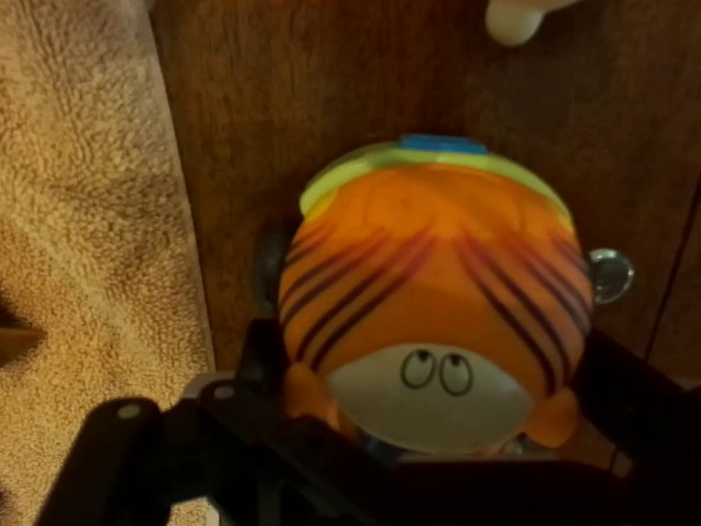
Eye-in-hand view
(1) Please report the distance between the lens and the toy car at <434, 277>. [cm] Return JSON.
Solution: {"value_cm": 12}
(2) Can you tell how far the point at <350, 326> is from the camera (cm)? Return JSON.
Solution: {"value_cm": 12}
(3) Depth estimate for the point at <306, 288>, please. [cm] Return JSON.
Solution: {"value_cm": 13}
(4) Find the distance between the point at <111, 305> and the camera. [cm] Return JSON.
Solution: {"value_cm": 18}
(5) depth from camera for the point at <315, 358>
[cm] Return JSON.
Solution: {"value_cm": 12}
